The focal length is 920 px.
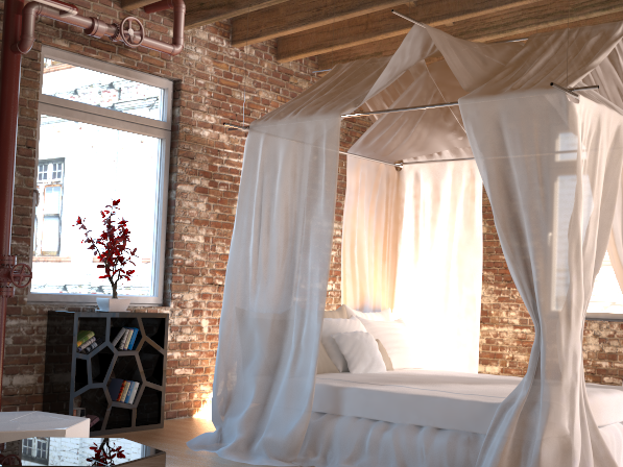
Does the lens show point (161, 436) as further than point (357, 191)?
No

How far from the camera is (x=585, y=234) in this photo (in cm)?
483

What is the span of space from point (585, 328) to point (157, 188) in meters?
3.95

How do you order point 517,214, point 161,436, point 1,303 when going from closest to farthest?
1. point 517,214
2. point 1,303
3. point 161,436

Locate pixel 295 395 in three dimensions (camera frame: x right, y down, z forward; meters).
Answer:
(-0.09, 0.97, 5.49)

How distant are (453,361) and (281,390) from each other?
194 centimetres

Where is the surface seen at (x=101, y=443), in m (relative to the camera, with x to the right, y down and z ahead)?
(-0.70, 0.71, 3.10)

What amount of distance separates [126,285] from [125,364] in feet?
2.16

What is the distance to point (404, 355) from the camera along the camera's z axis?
6838 millimetres

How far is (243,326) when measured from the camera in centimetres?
586

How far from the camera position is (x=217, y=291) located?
7.64 m

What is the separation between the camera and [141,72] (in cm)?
716

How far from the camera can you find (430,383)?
5.69m

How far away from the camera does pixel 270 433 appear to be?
215 inches

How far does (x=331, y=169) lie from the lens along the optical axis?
5544 millimetres

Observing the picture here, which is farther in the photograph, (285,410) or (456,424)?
(285,410)

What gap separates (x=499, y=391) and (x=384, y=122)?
2316 millimetres

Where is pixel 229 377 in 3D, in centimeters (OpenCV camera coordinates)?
(-52, 92, 588)

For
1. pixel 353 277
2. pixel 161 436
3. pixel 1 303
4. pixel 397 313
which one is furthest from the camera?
pixel 397 313

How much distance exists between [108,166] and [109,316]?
3.91 ft

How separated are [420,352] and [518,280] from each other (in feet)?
8.35

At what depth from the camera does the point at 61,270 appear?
6553mm

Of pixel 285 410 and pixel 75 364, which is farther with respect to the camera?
pixel 75 364
